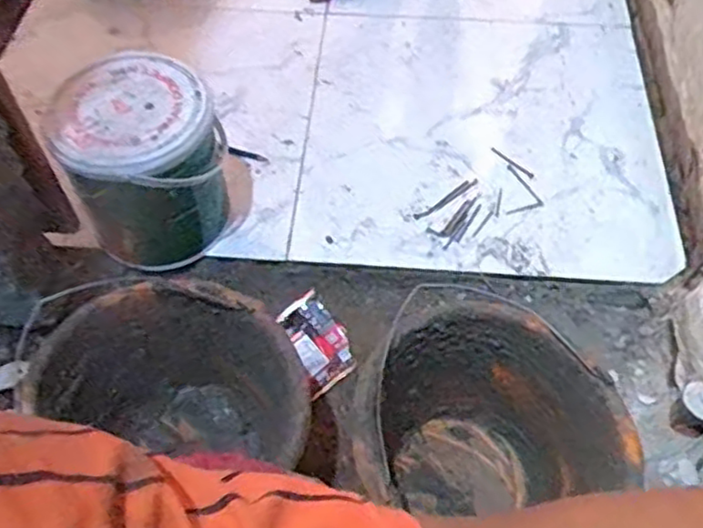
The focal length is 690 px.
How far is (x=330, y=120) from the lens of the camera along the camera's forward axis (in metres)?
1.015

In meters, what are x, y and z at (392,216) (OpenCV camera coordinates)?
(0.053, -0.063, 0.903)

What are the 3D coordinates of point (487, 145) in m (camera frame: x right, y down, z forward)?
(0.193, -0.169, 0.975)

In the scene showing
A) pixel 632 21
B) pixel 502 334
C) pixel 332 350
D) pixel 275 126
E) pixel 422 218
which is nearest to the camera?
pixel 502 334

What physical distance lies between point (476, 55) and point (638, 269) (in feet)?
1.463

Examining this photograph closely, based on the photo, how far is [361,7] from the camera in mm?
1165

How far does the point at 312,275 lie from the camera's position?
33.95 inches

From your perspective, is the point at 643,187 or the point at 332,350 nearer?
the point at 332,350

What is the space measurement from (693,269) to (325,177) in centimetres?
48.1

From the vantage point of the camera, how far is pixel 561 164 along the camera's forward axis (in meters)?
0.957

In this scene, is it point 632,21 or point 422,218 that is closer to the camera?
point 422,218

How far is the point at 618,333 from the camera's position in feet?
2.755

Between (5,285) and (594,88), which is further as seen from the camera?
(594,88)

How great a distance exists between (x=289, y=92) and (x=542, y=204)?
0.422 m

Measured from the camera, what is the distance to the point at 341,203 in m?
0.920

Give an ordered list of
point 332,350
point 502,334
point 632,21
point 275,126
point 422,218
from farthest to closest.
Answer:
point 632,21
point 275,126
point 422,218
point 332,350
point 502,334

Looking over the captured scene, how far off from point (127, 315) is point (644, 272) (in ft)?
2.054

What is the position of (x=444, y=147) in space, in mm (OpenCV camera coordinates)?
(132, -165, 972)

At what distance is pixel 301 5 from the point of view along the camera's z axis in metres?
1.170

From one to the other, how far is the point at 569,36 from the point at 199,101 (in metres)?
0.686

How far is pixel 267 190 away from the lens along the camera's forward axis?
92.2 cm

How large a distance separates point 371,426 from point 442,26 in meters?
0.792

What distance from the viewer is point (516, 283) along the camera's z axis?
2.809 feet
